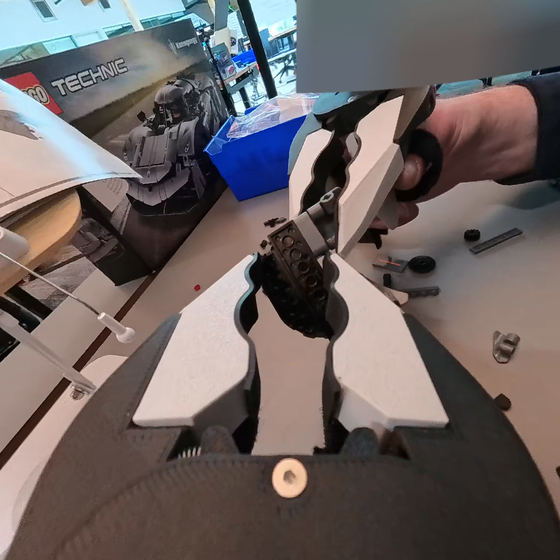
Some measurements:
Compared with pixel <218, 398>, pixel <270, 238> is farther from the lens by 3.2 inches.
Compared with pixel <63, 191>, pixel <48, 22> is farther from the lens by 192.2 inches.
Compared with pixel <233, 386>, pixel <433, 313> is farther from the lens by 6.1 inches.
In the real scene, pixel <433, 313> and pixel <48, 22> are separated by 305.1 inches, point to point.
